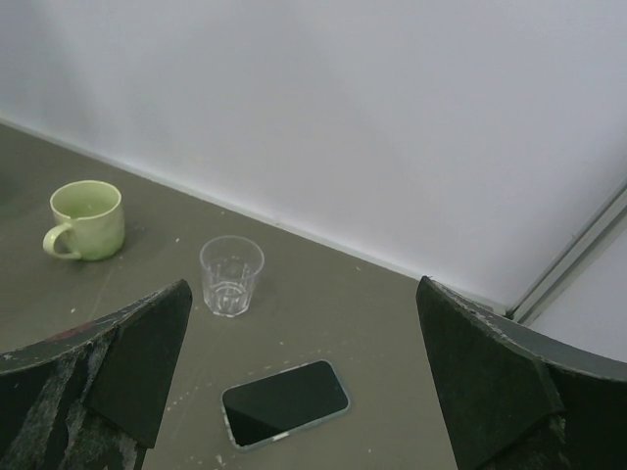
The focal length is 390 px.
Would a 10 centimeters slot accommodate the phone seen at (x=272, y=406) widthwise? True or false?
True
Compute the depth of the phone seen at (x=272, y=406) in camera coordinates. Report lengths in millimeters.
I'd estimate 453 millimeters.
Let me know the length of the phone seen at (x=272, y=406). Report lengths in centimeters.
Maybe 14.8 centimeters.
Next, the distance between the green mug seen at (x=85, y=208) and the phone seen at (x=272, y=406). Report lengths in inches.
I get 15.7 inches.
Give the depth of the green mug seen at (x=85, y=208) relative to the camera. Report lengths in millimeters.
It's about 568 millimeters away.
